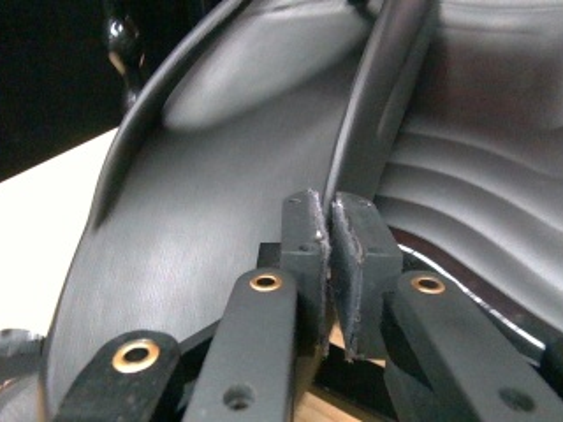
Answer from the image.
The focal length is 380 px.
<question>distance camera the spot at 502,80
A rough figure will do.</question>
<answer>176 mm</answer>
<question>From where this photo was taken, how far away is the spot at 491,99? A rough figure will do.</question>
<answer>176 mm</answer>
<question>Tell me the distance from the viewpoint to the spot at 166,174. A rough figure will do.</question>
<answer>142 mm</answer>
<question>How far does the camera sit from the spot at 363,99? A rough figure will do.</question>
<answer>129 mm</answer>
